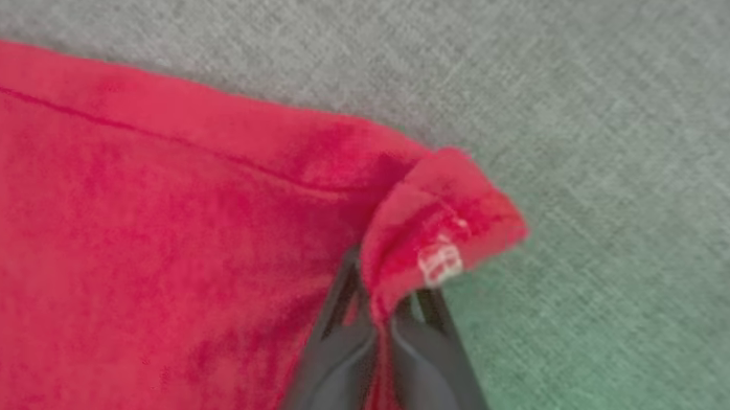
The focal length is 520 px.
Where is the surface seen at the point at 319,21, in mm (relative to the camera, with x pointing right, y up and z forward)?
(-10, 41, 114)

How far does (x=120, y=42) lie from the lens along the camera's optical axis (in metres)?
0.113

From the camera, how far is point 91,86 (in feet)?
0.368

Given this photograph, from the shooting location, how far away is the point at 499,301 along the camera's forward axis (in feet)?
0.382

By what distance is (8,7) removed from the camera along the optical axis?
0.112m

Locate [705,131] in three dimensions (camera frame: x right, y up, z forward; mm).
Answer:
(78, 17, 116)

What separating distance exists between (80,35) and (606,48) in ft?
0.391

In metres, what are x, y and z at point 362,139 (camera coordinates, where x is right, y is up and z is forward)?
(-0.001, 0.014, 0.112)

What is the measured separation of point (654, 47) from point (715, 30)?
0.016m

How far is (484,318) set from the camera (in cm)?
11.6

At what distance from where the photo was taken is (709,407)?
118 mm

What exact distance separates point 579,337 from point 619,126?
0.048m

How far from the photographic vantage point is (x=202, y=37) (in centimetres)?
11.3

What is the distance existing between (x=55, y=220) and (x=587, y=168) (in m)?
0.118

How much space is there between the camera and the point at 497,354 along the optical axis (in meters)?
0.117

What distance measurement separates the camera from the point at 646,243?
116 mm

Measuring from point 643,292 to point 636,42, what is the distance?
0.057m

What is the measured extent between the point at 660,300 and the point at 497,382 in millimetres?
41
